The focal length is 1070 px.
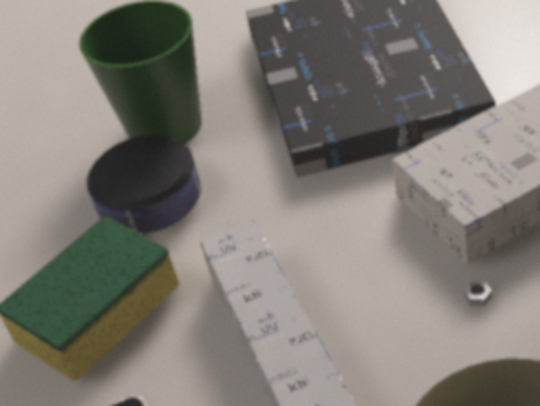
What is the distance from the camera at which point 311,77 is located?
2.970 feet

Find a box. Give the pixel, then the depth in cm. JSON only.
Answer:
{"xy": [524, 161], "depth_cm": 77.0}

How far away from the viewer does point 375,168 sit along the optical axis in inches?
33.47

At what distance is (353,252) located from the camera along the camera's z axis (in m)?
0.788

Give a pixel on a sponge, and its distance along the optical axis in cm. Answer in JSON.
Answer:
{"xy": [90, 297], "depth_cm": 74.6}

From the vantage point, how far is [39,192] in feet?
2.952

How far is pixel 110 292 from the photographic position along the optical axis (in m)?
0.747

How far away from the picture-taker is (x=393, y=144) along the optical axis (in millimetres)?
853

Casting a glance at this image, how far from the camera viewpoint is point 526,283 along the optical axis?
28.99 inches
